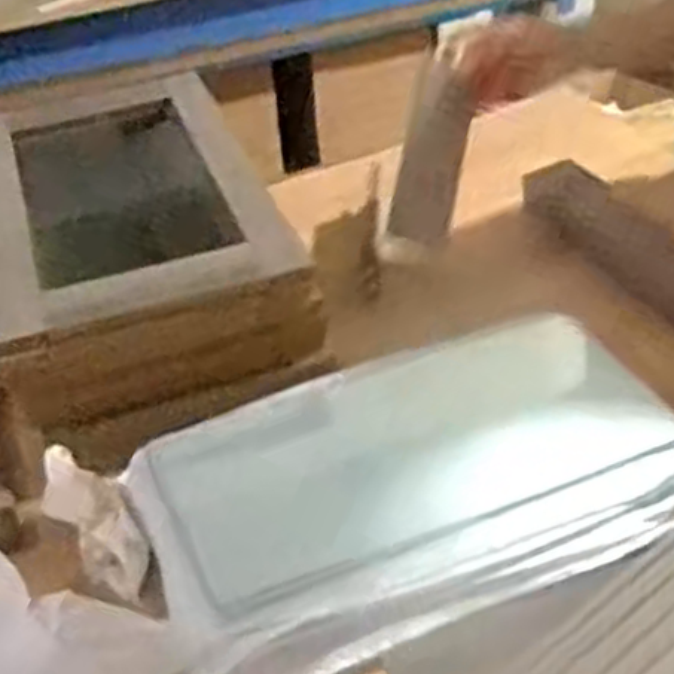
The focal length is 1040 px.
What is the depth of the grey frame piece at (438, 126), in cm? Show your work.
Edges: (466, 19), (407, 263)
Physical size ~ 26.8 cm
Apparent size = sqrt((466 - 407)**2 + (263 - 19)**2) = 251 px
Distance = focal length * physical size / apparent size = 1040 * 26.8 / 251 = 111.0 cm
